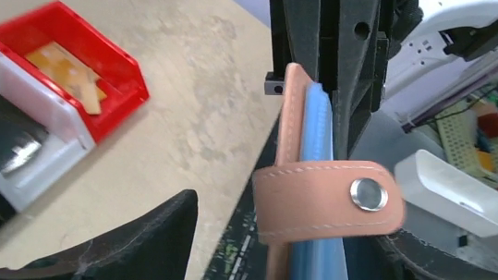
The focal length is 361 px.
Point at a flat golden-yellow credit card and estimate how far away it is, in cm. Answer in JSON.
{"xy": [68, 70], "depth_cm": 54.8}
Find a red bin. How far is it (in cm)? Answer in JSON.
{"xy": [110, 105], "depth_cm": 56.1}
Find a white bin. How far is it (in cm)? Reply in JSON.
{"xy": [45, 162], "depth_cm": 43.8}
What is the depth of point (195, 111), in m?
0.649
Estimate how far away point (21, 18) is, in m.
0.475
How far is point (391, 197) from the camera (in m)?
0.097
